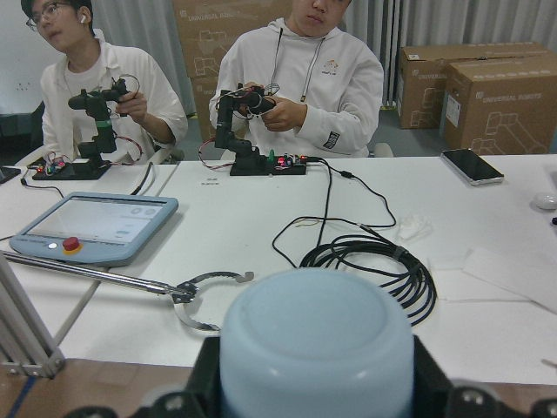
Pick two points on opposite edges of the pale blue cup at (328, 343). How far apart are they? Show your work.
True size ≈ 5.6 cm
Edge pixels: (221, 343), (412, 343)
Size in pixels = 412 - 221 = 191 px
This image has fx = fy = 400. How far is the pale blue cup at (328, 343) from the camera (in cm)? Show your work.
Distance = focal length × true size / size in pixels = 400 × 5.6 / 191 = 11.7 cm
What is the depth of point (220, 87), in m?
1.371
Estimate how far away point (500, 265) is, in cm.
71.0
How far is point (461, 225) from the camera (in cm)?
81.0
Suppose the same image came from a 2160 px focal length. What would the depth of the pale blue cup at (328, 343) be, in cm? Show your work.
Distance = focal length × true size / size in pixels = 2160 × 5.6 / 191 = 63.3 cm
